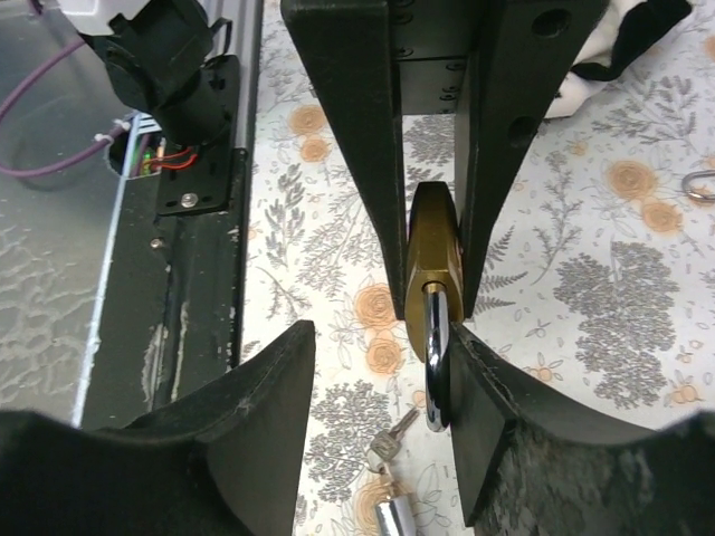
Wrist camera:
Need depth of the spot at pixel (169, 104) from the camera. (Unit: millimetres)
430 millimetres.
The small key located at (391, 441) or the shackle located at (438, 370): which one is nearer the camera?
The shackle.
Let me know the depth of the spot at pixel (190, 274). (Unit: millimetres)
431 millimetres.
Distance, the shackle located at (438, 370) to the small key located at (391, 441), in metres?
0.234 metres.
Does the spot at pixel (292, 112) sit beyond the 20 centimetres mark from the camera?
Yes.
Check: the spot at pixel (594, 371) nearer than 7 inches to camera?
No.
